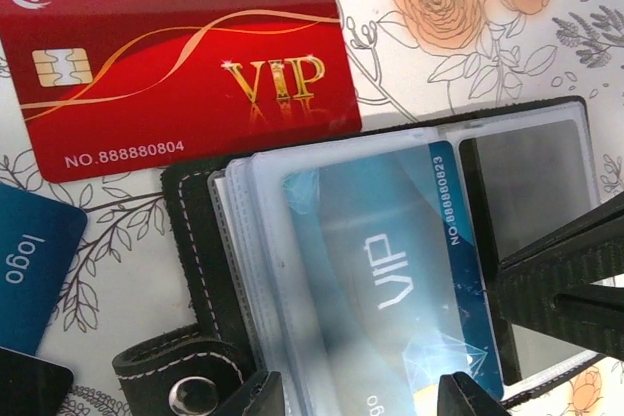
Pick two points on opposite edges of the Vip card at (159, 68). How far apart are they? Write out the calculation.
Actual size ≈ 8.5 cm
Edge pixels: (17, 92), (342, 39)
Apparent size = √((342 − 17)² + (92 − 39)²) = 329 px
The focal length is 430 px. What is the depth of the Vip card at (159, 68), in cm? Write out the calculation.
Distance = focal length × actual size / apparent size = 430 × 8.5 / 329 = 11.1 cm
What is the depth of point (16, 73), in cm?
9.8
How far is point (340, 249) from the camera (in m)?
0.118
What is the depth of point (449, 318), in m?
0.131
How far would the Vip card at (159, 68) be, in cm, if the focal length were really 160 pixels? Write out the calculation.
Distance = focal length × actual size / apparent size = 160 × 8.5 / 329 = 4.1 cm
